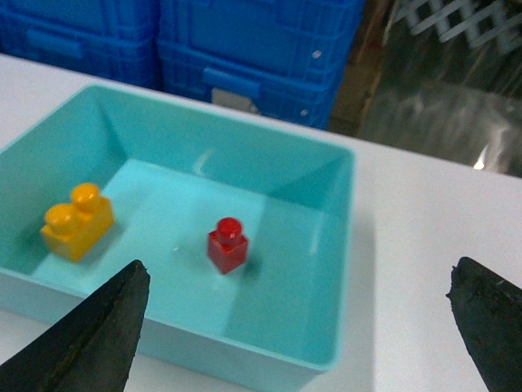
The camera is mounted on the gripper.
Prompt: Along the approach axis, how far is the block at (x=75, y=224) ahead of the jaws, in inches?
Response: 7.7 in

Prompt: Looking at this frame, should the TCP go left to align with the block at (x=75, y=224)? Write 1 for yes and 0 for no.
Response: 1

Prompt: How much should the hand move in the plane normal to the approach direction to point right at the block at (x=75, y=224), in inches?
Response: left: 7.3 in, then down: 5.2 in

